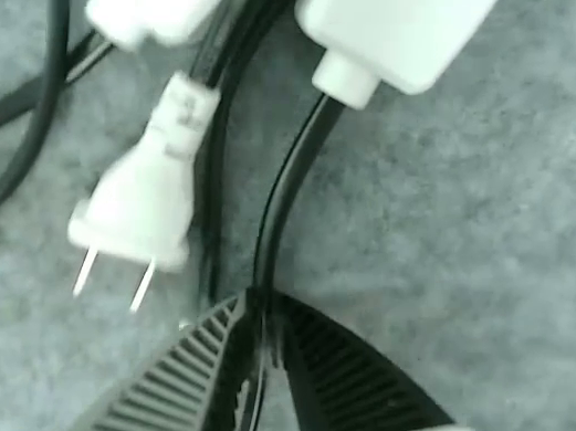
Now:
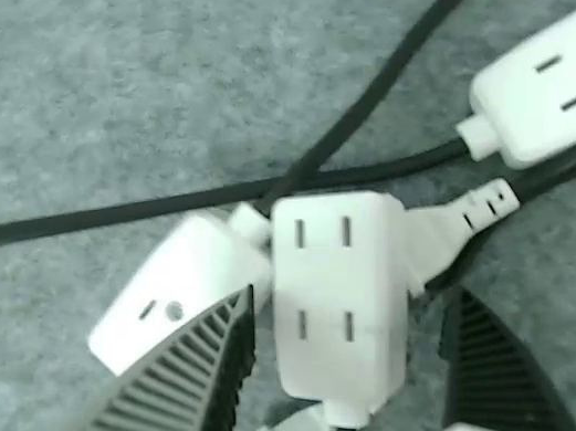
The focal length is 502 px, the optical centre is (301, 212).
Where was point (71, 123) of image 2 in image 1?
out of view
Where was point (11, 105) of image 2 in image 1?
out of view
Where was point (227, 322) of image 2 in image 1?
on the gripper
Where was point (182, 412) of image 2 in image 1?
on the gripper
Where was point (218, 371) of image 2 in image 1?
on the gripper
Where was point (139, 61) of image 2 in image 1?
out of view
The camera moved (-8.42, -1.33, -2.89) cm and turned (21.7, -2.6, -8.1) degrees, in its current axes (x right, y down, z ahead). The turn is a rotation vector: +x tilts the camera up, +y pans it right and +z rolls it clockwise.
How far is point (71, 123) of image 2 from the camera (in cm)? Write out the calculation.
Same point in image 1: out of view, so can't triangulate
Depth ~ 16.6 cm
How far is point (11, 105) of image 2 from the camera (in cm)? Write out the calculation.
Same point in image 1: out of view, so can't triangulate
Depth ~ 16.8 cm
